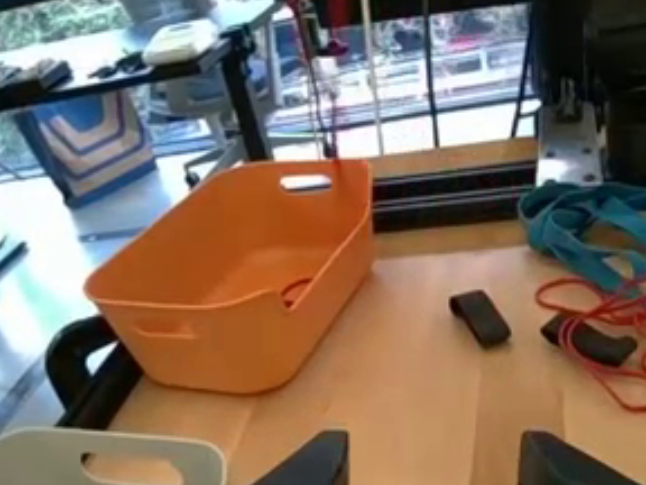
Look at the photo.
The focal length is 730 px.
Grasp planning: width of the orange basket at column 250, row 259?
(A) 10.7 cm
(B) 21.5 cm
B
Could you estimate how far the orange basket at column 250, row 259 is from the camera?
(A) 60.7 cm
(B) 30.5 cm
A
